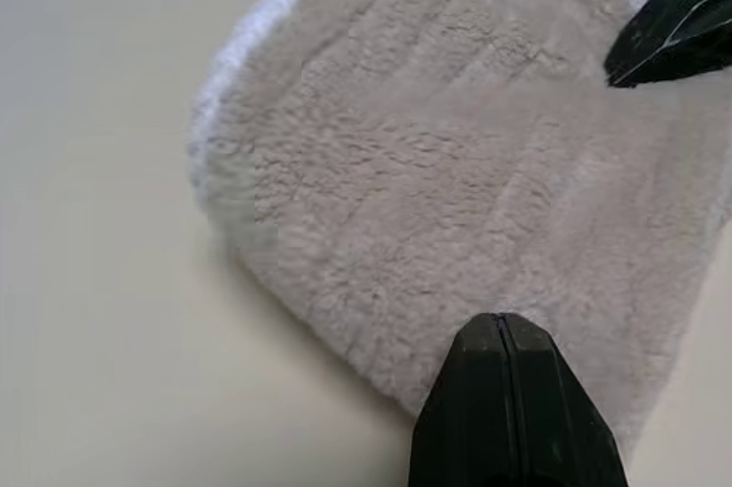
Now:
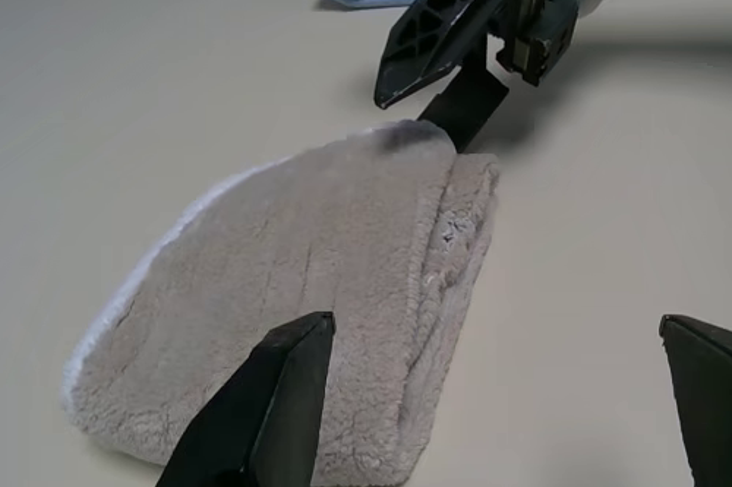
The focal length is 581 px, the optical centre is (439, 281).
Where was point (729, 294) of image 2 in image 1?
out of view
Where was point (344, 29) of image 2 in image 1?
out of view
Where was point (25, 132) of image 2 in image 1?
out of view
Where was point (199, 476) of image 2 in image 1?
on the gripper
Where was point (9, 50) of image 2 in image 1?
out of view
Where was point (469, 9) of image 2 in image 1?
moved
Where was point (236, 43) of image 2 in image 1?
out of view
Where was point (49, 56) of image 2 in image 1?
out of view
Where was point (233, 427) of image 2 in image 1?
on the gripper
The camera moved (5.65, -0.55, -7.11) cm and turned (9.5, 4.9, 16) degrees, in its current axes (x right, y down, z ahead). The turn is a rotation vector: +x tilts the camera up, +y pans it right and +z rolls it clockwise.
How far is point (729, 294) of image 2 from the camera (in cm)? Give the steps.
Same point in image 1: out of view, so can't triangulate
Depth by eye ≈ 22.8 cm
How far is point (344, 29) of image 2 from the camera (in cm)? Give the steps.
Same point in image 1: out of view, so can't triangulate
Depth by eye ≈ 46.1 cm
